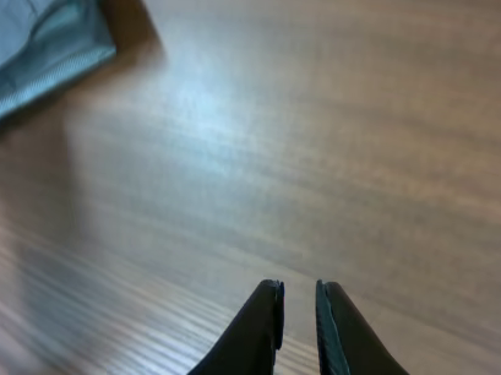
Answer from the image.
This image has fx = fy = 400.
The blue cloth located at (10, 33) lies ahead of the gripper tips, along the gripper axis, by 11 inches.
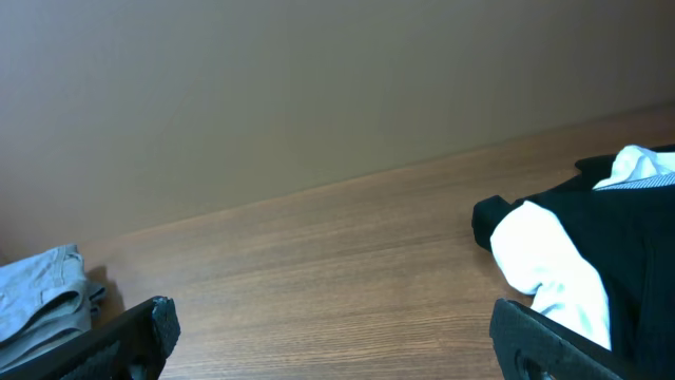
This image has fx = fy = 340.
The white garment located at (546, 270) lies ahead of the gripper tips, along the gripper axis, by 6 inches.
